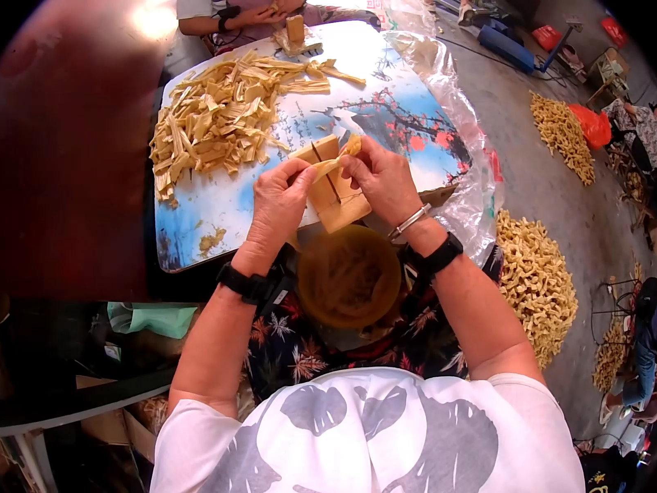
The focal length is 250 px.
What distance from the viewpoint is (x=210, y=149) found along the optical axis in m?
0.404

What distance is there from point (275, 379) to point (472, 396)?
319mm

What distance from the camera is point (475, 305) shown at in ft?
0.824

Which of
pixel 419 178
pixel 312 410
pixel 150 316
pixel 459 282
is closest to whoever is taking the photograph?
pixel 312 410

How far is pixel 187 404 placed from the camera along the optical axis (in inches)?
8.12

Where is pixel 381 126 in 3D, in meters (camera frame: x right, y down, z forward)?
(0.095, -0.214, 0.409)

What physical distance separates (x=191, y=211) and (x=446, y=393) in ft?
1.548

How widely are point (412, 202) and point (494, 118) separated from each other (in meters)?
1.091

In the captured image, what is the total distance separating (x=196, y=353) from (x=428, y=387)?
11.10 inches

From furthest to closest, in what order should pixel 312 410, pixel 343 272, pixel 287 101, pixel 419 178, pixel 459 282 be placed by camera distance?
1. pixel 343 272
2. pixel 287 101
3. pixel 419 178
4. pixel 459 282
5. pixel 312 410

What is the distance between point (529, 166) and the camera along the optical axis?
844 millimetres

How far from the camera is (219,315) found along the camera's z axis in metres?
0.257

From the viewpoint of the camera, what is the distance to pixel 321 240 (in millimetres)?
682

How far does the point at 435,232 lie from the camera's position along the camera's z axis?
0.873ft

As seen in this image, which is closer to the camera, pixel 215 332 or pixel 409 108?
pixel 215 332

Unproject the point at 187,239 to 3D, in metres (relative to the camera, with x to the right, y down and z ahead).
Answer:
(-0.240, -0.016, 0.386)

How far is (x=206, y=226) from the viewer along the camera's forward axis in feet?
1.274

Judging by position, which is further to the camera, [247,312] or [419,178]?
[419,178]

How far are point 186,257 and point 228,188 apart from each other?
13.8 centimetres

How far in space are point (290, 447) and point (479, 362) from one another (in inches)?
9.85

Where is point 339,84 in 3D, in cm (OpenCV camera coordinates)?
(2.5, -33.2, 43.9)

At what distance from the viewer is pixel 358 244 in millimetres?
757
